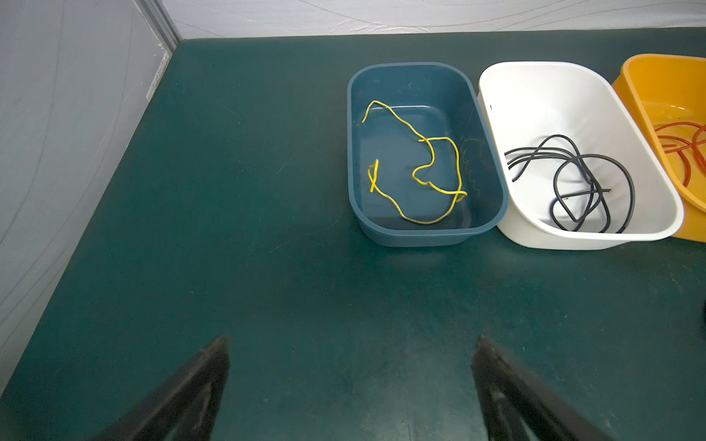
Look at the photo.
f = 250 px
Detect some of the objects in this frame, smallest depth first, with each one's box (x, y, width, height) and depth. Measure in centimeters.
- yellow wire: [361, 100, 106, 125]; 32.3 cm
- blue plastic bin: [347, 62, 161, 185]; 37.5 cm
- white plastic bin: [479, 62, 205, 188]; 38.0 cm

